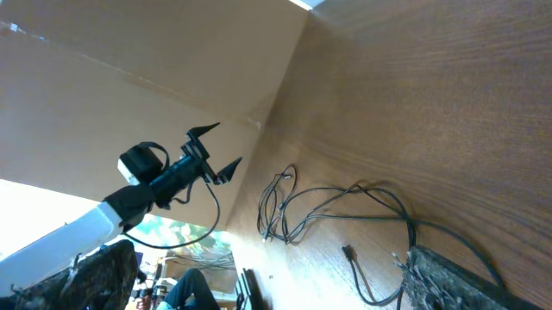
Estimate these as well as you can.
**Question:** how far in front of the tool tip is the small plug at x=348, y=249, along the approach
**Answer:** About 9 in.

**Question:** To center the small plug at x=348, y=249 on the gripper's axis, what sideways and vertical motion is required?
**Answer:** The gripper should go 4 in right and 8 in down.

